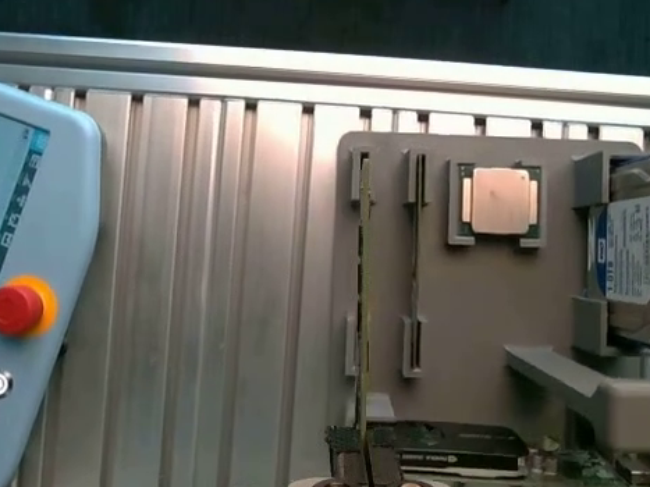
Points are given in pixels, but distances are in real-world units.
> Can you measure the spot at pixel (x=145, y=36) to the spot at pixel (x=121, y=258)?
101.9 cm.
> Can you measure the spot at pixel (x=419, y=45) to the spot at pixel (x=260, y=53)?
95.2 cm.
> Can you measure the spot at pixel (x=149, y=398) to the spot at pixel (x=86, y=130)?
18.1 cm.
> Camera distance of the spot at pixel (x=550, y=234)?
36.6 cm.
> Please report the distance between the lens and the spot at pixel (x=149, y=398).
37.5 cm.
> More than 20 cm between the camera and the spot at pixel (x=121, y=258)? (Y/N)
Y.
